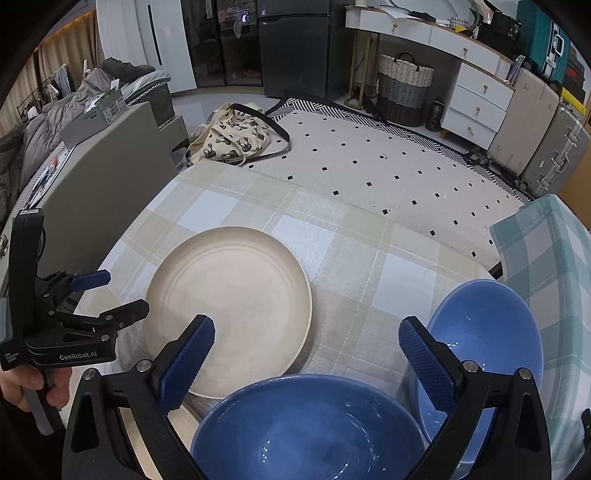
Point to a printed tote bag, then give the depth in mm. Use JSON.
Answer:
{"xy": [236, 138], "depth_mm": 873}

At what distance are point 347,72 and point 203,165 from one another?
145.2 cm

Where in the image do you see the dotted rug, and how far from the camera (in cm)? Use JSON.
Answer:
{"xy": [369, 165], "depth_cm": 91.1}

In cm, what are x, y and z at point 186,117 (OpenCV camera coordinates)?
(-91.5, -105.0, 131.8)

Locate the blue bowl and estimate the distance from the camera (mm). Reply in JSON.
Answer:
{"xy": [306, 428], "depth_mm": 153}

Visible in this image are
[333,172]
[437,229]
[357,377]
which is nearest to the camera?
[357,377]

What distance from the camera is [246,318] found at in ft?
0.77

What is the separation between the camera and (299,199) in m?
0.32

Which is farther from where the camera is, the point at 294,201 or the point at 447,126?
the point at 447,126

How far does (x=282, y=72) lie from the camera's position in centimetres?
115.4

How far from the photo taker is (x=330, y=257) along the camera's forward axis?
0.897 ft

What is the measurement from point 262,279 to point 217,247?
0.251 ft

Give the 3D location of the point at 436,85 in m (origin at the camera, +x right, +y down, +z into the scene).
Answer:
(0.817, -1.061, 0.940)

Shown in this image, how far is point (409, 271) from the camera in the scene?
0.862ft

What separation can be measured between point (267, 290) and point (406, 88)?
4.472ft

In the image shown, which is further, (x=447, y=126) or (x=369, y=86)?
(x=369, y=86)

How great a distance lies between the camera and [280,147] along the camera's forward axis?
96.9 centimetres

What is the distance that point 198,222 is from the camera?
1.000ft

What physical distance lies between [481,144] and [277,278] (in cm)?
148.8

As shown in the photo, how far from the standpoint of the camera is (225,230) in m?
0.27
